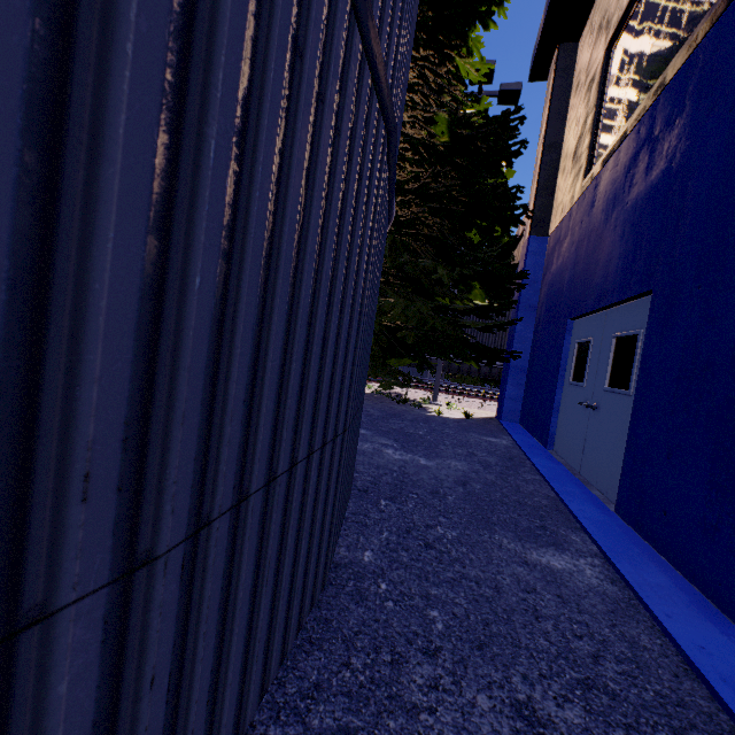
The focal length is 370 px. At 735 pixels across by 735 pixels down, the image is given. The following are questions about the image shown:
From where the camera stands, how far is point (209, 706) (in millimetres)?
1085

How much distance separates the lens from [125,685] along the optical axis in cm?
75

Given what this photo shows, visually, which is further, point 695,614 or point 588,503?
point 588,503

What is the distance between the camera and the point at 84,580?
642 mm

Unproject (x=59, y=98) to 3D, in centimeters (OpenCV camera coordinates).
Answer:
(-43, -37, 51)

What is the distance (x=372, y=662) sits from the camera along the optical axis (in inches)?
69.1

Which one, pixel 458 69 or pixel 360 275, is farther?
pixel 458 69

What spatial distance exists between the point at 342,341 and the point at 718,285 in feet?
10.5

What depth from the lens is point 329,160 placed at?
1.36 m

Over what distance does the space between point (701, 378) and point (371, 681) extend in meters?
3.32

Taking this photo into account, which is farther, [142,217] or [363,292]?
[363,292]

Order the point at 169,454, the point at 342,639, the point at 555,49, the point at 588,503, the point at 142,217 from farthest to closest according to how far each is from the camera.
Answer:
the point at 555,49
the point at 588,503
the point at 342,639
the point at 169,454
the point at 142,217

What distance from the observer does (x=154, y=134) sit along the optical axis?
25.3 inches

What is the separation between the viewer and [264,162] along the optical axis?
3.13ft

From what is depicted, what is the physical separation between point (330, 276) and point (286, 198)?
1.58 feet

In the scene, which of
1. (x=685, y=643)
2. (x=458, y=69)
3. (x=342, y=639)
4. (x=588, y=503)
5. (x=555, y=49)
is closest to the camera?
(x=342, y=639)

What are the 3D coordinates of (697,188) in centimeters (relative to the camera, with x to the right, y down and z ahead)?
(310, -168, 345)

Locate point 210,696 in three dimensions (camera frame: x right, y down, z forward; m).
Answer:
(-0.46, 0.97, 1.08)

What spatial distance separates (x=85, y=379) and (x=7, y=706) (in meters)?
0.51

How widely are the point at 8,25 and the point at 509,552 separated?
3.55 m

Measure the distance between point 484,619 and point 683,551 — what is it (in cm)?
198

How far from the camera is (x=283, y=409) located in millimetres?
1286

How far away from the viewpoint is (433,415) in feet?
31.8
